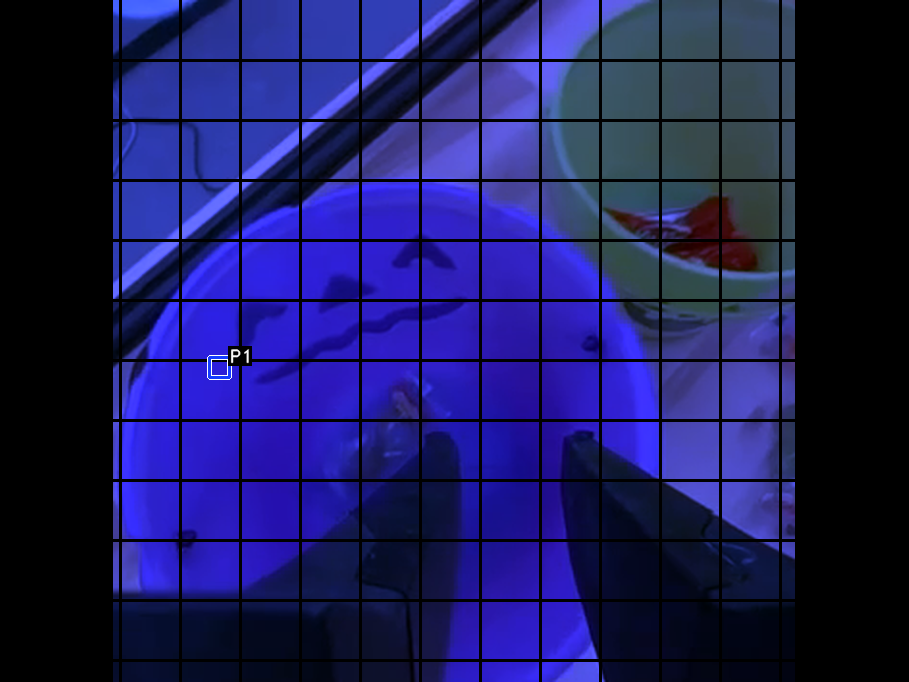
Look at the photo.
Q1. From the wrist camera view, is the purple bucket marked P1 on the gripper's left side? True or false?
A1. true

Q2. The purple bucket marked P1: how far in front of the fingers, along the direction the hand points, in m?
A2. 0.135 m

